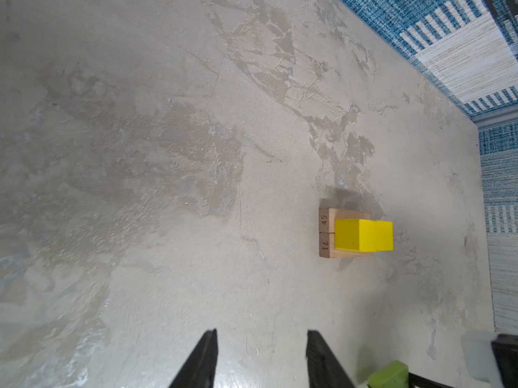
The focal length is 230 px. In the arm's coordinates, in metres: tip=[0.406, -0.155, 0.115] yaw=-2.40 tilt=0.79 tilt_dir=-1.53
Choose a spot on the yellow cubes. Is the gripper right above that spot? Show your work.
Yellow cubes: at (363, 235)
Going straight down, the gripper lands at: (188, 273)
Error right in the picture ≈ 0.156 m
Error up in the picture ≈ 0.024 m
Picture right, in the arm's axes = (cos(yaw), sin(yaw)) = (cos(-2.40), sin(-2.40)) = (-0.737, -0.675)
Picture up, in the arm's axes = (-sin(yaw), cos(yaw)) = (0.675, -0.737)
Move = error right × picture right + error up × picture up = 0.156 × (-0.737, -0.675) + 0.024 × (0.675, -0.737) = (-0.099, -0.123) m
Goal = tip + move = (0.406, -0.155) + (-0.099, -0.123) = (0.307, -0.278) m
Distance to move = √((-0.099)² + (-0.123)²) = 0.158 m
Lined up (within 0.02 m)? 0.158 ≥ 0.02, so no
